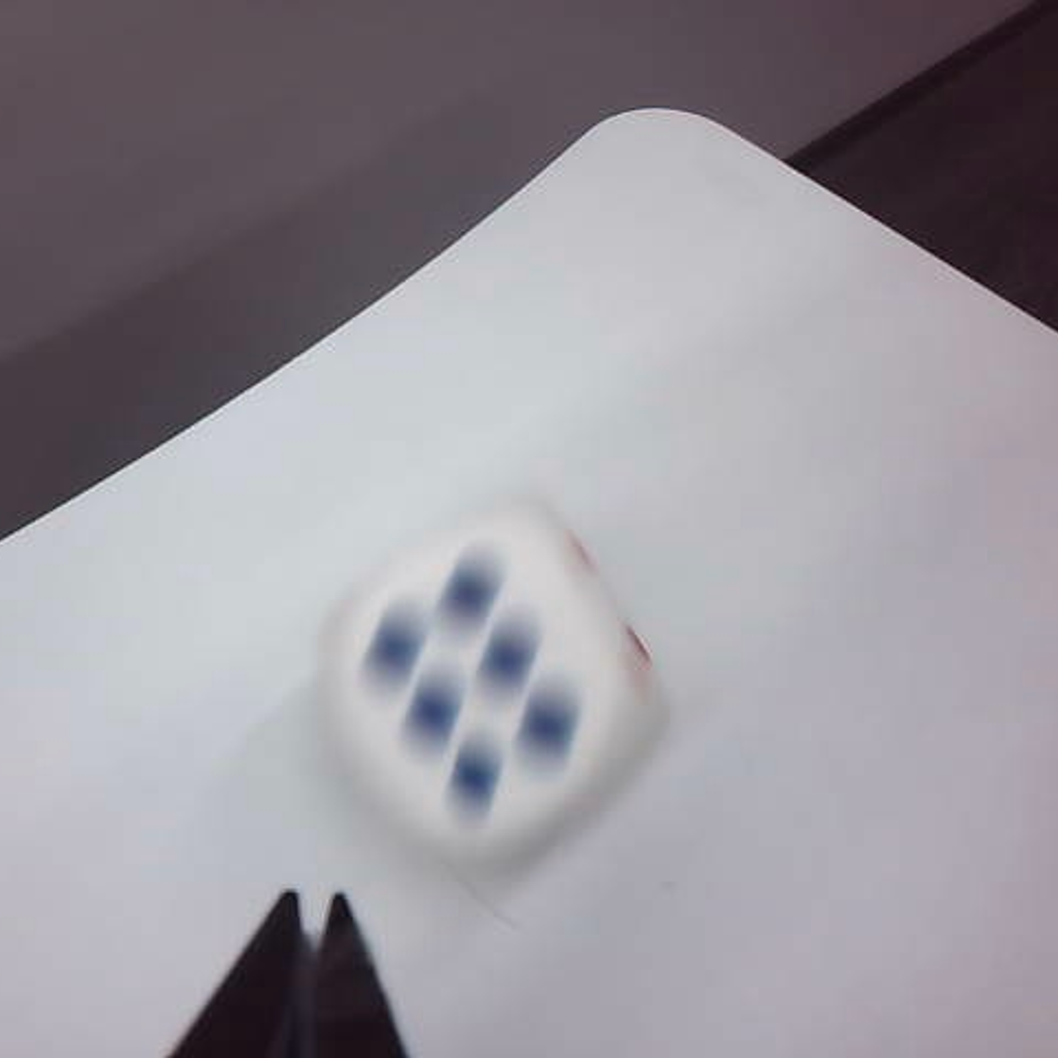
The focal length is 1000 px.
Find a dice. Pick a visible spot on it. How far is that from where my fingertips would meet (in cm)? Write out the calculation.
Where the fingertips would meet: at (308, 932), depth: about 9.5 cm
Dice: at (488, 699), depth: about 36.2 cm
Forward = object depth - fingertip depth = 36.2 - 9.5 = 26.7 cm
Right of the fingertips: about 3.9 cm
Down from the fingertips: about 2.3 cm
Total distance = sqrt(forward^2 + right^2 + down^2) = sqrt(26.7^2 + 3.9^2 + 2.3^2) = 27.1 cm
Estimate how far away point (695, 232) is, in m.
0.50
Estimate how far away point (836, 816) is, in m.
0.34
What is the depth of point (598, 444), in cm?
43.1
